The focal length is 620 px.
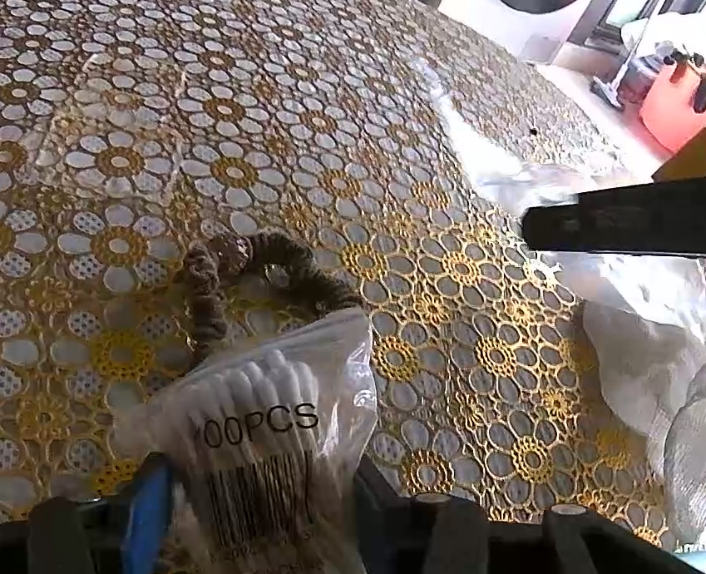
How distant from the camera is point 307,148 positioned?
290 mm

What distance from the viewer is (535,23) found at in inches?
69.09

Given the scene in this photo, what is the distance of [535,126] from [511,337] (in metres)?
0.20

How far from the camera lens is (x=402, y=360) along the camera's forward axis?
0.23 metres

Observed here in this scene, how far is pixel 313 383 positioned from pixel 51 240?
122 millimetres

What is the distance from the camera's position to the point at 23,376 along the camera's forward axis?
0.17m

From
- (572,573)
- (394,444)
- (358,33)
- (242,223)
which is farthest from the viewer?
(358,33)

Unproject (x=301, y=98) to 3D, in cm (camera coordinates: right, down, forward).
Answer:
(-2.5, -9.9, 31.6)

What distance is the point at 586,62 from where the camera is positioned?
6.915ft

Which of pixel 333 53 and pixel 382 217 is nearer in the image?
pixel 382 217

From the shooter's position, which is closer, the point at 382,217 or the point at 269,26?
the point at 382,217

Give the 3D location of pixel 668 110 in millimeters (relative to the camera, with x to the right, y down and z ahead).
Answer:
(1162, -639, 1990)

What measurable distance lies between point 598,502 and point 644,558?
168 millimetres

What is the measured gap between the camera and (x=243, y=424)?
13.5 centimetres

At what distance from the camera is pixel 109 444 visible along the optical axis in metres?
0.17

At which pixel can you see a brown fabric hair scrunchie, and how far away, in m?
[257, 281], 0.221 m

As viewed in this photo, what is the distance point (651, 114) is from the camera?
2.06m

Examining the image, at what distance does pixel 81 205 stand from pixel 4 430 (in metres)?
0.10
